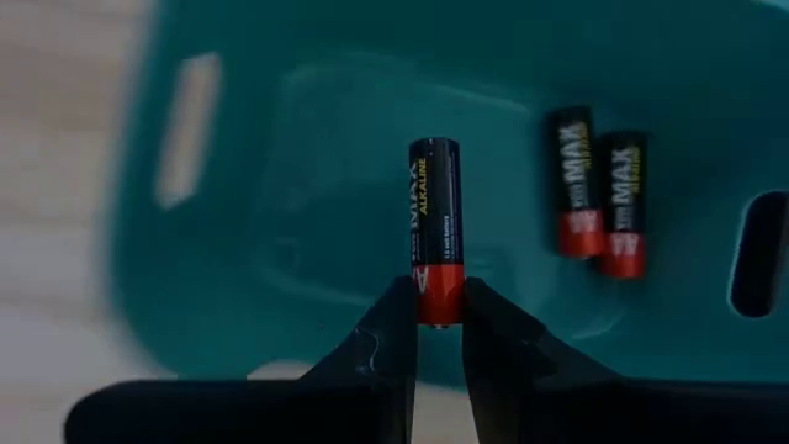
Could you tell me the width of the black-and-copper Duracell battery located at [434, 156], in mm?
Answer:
12 mm
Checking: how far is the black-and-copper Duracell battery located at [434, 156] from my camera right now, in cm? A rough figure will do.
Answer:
10 cm
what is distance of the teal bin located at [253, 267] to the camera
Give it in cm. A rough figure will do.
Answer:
14 cm
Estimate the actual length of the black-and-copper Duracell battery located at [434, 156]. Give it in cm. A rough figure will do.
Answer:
4 cm
